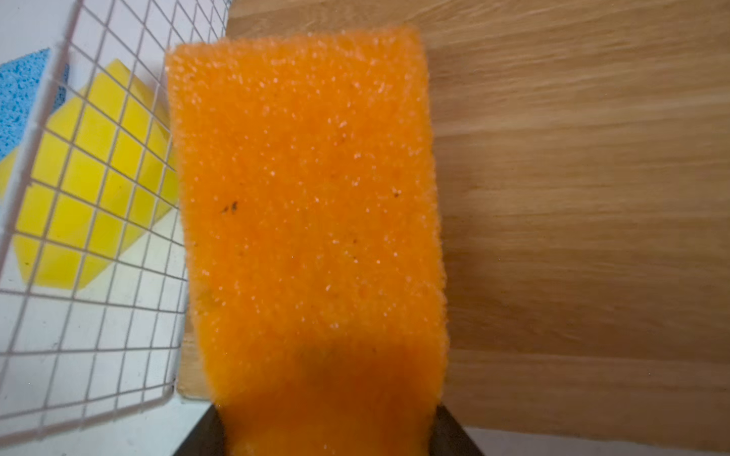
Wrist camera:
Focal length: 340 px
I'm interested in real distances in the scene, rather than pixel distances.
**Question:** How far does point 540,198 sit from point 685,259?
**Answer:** approx 4.3 cm

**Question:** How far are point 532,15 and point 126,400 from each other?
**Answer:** Best guess: 23.4 cm.

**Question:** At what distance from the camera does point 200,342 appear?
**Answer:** The depth is 8.1 cm.

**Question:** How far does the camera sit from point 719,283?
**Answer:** Its depth is about 11.9 cm.

